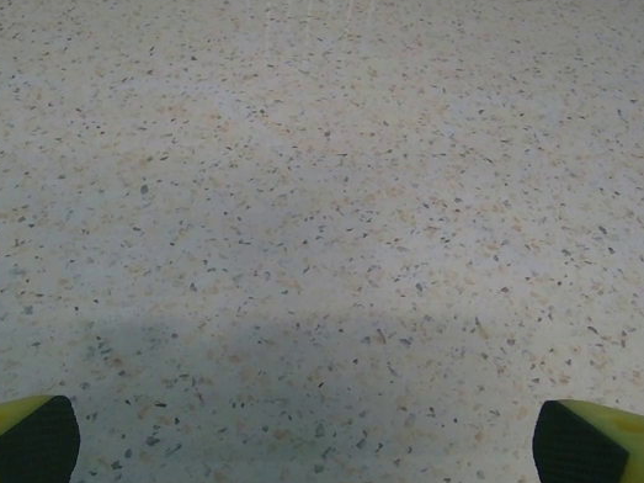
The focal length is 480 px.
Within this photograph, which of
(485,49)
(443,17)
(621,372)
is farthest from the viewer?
(443,17)

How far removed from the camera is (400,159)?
24.4cm

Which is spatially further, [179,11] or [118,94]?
[179,11]

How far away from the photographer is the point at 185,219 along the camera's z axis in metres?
0.20

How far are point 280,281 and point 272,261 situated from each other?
0.01 meters

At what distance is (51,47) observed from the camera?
27.4 centimetres

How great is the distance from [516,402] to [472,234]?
7.6 centimetres

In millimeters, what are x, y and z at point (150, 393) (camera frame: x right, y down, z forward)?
(-58, 51, 157)

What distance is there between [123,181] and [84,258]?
44mm

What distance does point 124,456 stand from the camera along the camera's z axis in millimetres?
144

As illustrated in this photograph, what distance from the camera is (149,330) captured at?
17.1cm

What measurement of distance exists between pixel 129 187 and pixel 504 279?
0.551 feet

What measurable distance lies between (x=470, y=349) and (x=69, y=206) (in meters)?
0.18

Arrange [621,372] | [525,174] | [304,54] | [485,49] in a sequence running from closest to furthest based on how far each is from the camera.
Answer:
1. [621,372]
2. [525,174]
3. [304,54]
4. [485,49]

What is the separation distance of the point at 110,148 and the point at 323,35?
0.16 meters

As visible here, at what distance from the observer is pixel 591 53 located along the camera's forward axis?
0.33 m

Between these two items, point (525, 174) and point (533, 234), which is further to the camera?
point (525, 174)

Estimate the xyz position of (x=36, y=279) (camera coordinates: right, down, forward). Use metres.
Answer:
(-0.111, 0.015, 0.179)

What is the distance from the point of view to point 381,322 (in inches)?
7.27

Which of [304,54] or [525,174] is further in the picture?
[304,54]

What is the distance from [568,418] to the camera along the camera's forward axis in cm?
8.3

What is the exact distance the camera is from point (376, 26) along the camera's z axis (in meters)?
0.32

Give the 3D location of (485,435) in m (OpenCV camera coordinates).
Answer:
(0.055, 0.065, 0.162)
